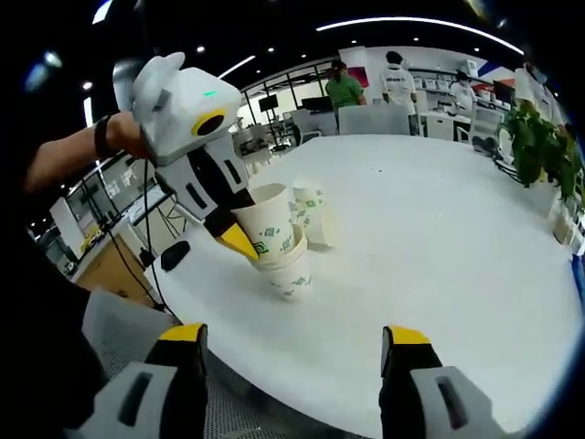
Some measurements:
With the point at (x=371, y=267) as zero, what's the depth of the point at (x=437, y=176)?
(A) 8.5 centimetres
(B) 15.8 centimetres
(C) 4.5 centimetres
B
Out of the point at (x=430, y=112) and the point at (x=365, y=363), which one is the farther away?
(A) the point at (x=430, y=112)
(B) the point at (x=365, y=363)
A
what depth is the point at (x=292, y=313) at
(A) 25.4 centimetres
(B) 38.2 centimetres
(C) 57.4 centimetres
A
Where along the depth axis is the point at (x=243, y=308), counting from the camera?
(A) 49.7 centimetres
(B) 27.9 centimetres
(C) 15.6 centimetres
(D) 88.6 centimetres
B
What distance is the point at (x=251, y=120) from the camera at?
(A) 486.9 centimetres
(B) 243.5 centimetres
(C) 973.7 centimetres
A
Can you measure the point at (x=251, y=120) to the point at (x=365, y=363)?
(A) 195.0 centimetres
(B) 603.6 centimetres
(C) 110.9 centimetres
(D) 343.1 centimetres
B
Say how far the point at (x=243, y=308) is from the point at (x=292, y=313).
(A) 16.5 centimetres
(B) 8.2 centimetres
B
